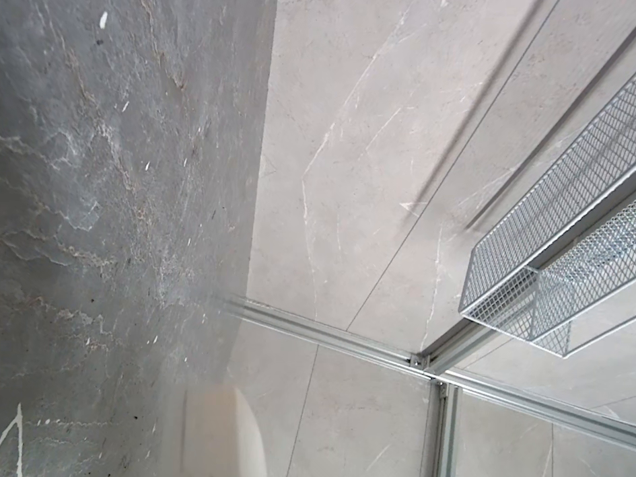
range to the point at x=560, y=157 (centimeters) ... 53
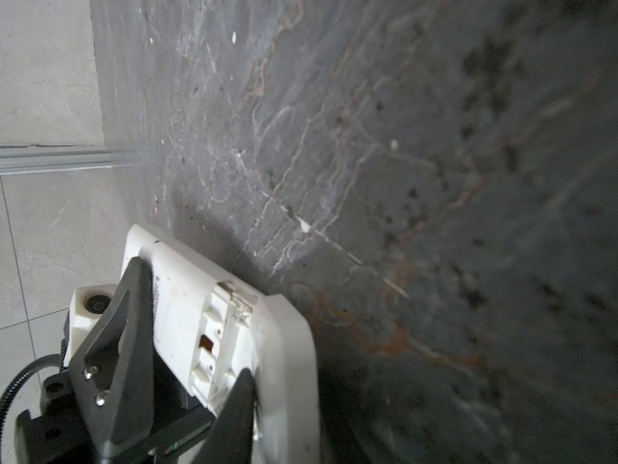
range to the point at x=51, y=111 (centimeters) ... 41
